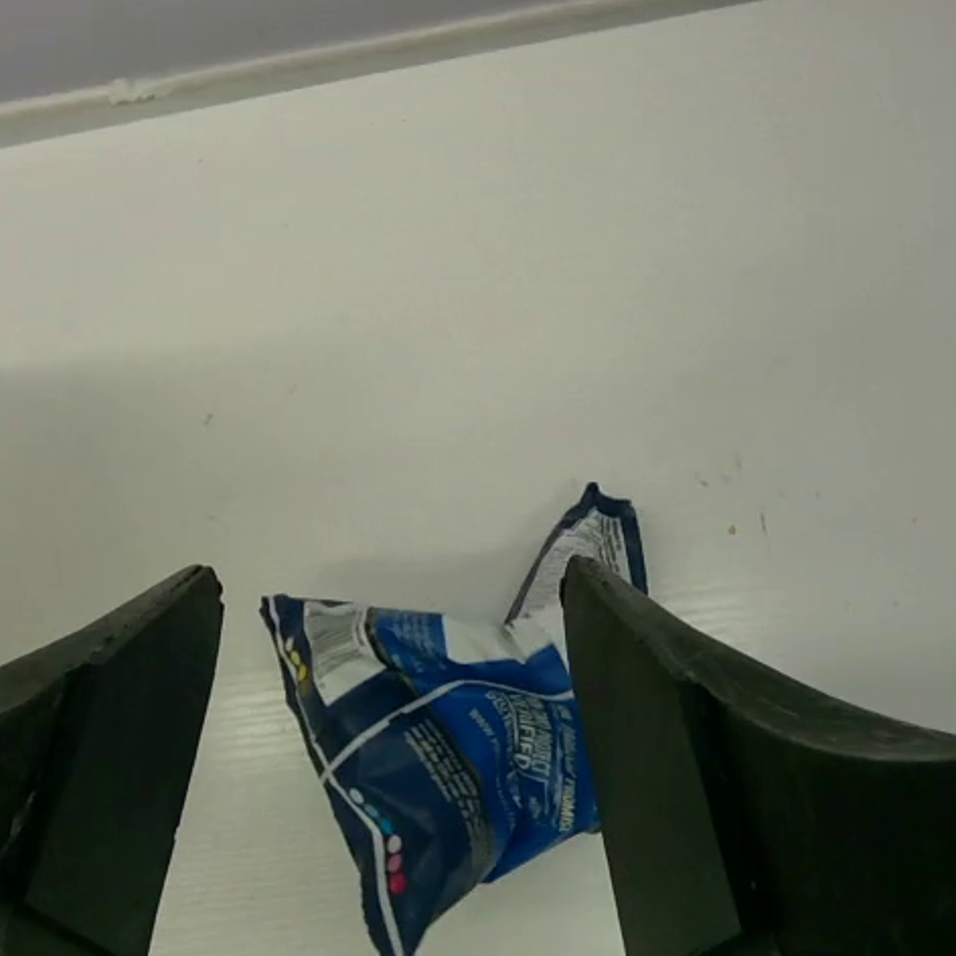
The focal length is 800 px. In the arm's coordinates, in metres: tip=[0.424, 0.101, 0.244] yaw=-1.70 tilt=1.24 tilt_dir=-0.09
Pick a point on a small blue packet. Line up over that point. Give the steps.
Small blue packet: at (446, 764)
Spot straight below the gripper: (453, 673)
Error right in the picture ≈ -0.003 m
Error up in the picture ≈ -0.030 m
Picture right, in the arm's axes = (cos(yaw), sin(yaw)) = (cos(-1.70), sin(-1.70)) = (-0.129, -0.992)
Picture up, in the arm's axes = (-sin(yaw), cos(yaw)) = (0.992, -0.129)
Move = error right × picture right + error up × picture up = -0.003 × (-0.129, -0.992) + (-0.030) × (0.992, -0.129) = (-0.029, 0.007) m
Goal = tip + move = (0.424, 0.101) + (-0.029, 0.007) = (0.395, 0.108) m
Distance to move = √((-0.029)² + 0.007²) = 0.030 m
Lined up already (within 0.02 m)? 0.030 ≥ 0.02, so no
